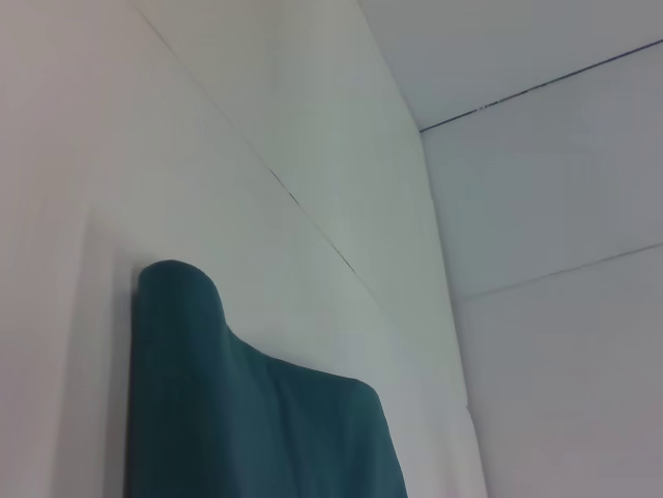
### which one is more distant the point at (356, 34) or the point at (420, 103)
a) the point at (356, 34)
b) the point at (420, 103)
b

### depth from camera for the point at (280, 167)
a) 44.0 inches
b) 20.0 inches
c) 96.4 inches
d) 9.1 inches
b

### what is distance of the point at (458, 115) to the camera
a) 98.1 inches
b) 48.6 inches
b

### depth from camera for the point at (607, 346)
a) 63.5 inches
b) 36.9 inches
b

